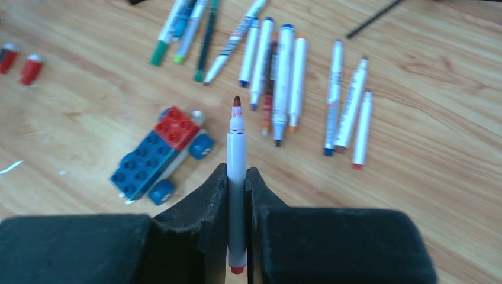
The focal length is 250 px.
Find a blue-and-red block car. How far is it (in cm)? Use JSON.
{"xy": [178, 138], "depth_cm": 23.9}
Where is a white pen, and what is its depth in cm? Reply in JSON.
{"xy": [364, 113], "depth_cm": 26.2}
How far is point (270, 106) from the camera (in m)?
0.276
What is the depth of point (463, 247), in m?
0.239
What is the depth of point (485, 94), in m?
0.258
